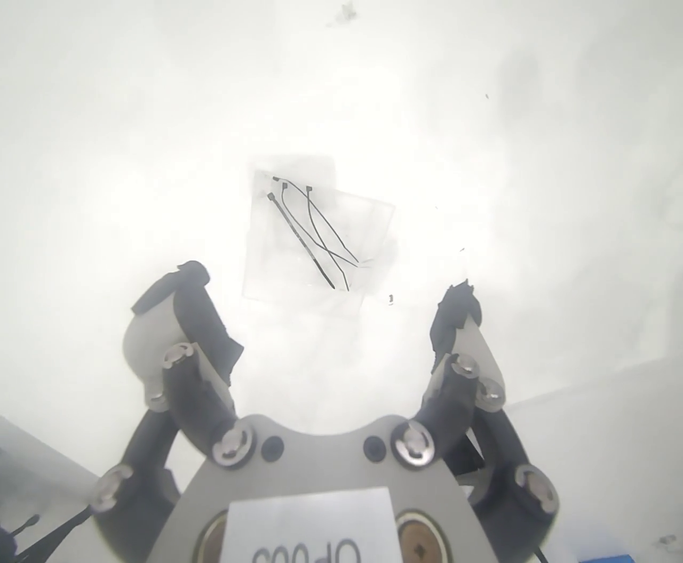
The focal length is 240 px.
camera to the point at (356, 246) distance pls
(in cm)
21.2 centimeters.
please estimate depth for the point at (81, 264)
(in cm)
21.7 centimeters.
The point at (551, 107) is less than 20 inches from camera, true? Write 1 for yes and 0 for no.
1
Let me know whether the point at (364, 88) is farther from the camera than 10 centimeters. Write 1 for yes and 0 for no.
1
